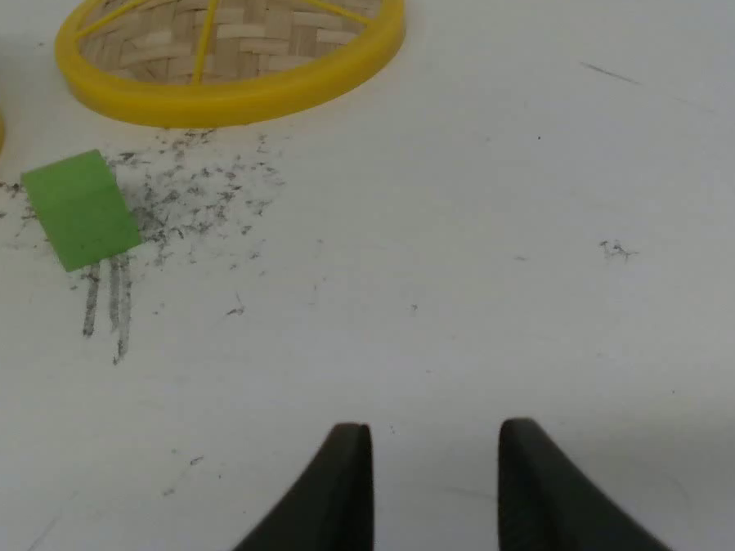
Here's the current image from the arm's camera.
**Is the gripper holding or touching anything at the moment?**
No, nothing is between its fingers

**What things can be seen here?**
Green block, yellow-rimmed woven item, dark gripper fingers, scuffed white surface

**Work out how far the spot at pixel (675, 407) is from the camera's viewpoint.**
It's about 24.9 cm away.

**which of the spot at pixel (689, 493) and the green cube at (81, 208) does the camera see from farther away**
The green cube at (81, 208), by depth.

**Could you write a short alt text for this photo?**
A robot gripper's dark fingers point over a scuffed white surface with a green block and a yellow-rimmed woven item.

